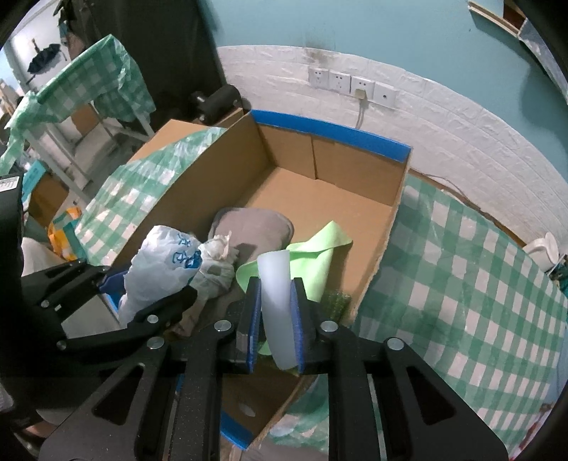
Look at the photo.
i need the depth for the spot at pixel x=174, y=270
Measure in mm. 129mm or so.
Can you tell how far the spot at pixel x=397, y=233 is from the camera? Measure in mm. It's about 257mm away.
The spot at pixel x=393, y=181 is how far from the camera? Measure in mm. 234mm from the camera.
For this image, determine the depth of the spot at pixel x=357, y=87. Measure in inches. The camera is 23.7in from the spot at pixel x=357, y=87.
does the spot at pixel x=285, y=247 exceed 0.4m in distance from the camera no
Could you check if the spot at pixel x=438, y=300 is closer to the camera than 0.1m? no
